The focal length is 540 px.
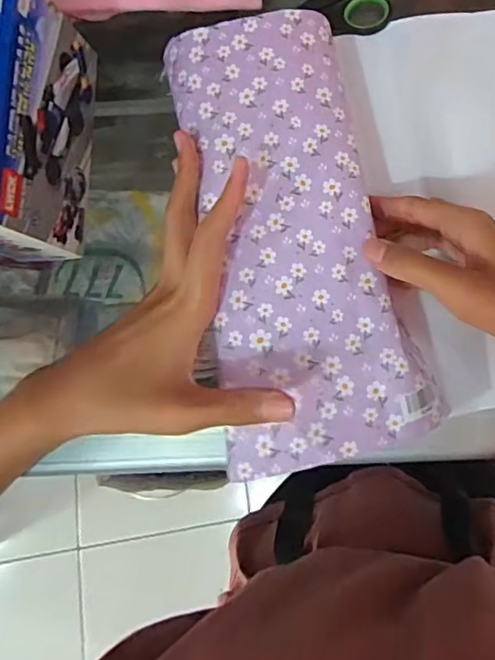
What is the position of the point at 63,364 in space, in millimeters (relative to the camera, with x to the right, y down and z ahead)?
(-91, 11, 311)

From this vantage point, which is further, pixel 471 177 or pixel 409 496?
pixel 409 496

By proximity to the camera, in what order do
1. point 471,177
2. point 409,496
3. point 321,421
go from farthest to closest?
point 409,496 > point 471,177 > point 321,421

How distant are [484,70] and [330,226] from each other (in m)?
0.168

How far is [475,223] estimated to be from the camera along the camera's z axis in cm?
25.5

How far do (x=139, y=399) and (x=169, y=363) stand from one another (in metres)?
0.021

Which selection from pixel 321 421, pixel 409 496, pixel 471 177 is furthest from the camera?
pixel 409 496

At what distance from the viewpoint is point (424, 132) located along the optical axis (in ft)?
1.069

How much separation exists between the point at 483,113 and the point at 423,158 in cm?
5.5

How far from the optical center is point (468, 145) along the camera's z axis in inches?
12.66

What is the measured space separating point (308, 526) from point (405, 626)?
206 millimetres

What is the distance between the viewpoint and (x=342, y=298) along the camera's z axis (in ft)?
0.939

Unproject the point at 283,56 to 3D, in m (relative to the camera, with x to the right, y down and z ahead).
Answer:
(0.020, -0.161, 0.289)

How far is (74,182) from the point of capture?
34.4cm

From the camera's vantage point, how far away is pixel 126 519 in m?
1.423

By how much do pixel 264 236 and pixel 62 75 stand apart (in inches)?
6.47

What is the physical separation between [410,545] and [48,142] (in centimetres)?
39.0

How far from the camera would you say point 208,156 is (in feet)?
0.982

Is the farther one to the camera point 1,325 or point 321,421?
point 1,325

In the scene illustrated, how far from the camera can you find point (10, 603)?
1570 millimetres

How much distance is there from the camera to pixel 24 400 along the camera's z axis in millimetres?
306

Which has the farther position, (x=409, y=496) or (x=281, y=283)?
(x=409, y=496)

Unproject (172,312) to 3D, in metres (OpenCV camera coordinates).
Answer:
(-0.035, -0.014, 0.289)
